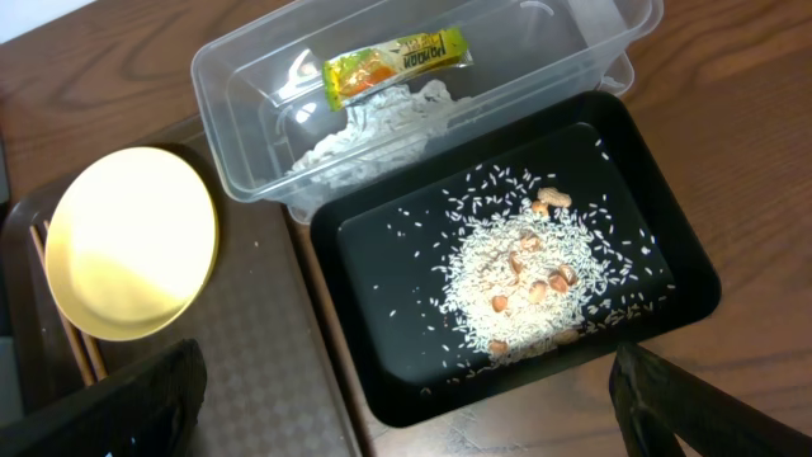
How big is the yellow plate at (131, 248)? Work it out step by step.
Actual size ≈ 18.6 cm
Edges: (63, 311), (198, 176)
Size in the image = sqrt((198 - 63)^2 + (311 - 176)^2) = 191 px
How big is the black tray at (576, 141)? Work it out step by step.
Actual size ≈ 27.6 cm
Edges: (340, 318), (672, 195)
Size in the image = sqrt((672 - 340)^2 + (318 - 195)^2) = 354 px
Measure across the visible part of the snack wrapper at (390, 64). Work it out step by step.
Actual size ≈ 13.3 cm
Edges: (325, 87), (464, 39)
Size in the image = sqrt((464 - 325)^2 + (87 - 39)^2) = 147 px
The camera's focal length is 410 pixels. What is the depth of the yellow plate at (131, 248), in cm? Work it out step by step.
Distance from the camera = focal length * actual size / size in the image = 410 * 18.6 / 191 = 39.9 cm
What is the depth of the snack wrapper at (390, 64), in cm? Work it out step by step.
Distance from the camera = focal length * actual size / size in the image = 410 * 13.3 / 147 = 37.1 cm
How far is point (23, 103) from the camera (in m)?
0.47
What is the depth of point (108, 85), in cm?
45.0
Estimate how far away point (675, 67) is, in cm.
35.6
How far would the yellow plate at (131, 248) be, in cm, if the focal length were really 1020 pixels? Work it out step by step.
Distance from the camera = focal length * actual size / size in the image = 1020 * 18.6 / 191 = 99.3 cm
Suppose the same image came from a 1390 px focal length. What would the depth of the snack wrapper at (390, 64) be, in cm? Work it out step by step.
Distance from the camera = focal length * actual size / size in the image = 1390 * 13.3 / 147 = 125.8 cm
